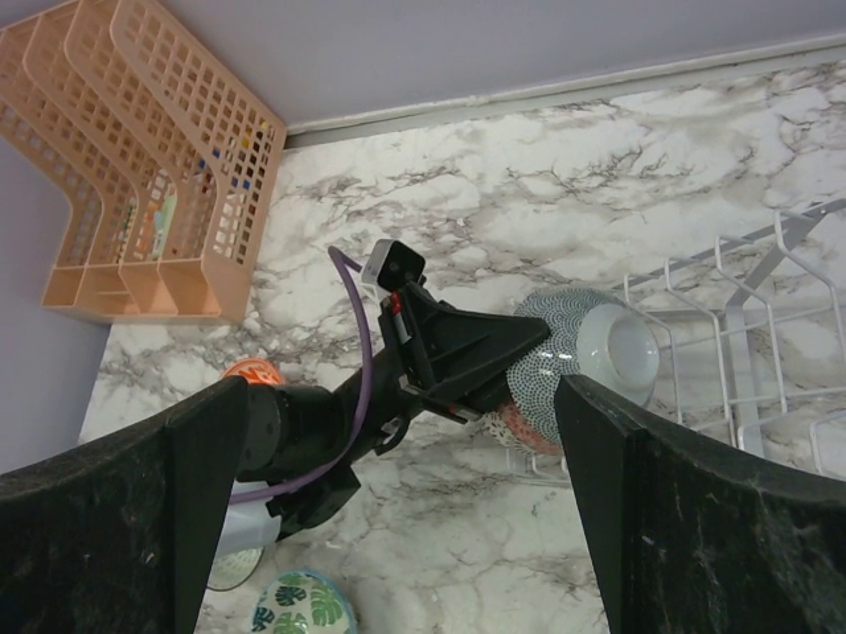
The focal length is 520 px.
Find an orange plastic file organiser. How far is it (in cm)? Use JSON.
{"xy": [146, 172], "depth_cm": 75.6}
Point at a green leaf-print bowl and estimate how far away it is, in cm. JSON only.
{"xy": [298, 610], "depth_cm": 54.2}
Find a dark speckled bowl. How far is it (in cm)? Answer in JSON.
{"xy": [582, 350], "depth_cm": 31.6}
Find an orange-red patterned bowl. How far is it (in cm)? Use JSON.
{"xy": [520, 429], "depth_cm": 38.2}
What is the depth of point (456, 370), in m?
0.345
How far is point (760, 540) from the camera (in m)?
0.061
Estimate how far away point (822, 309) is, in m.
0.440
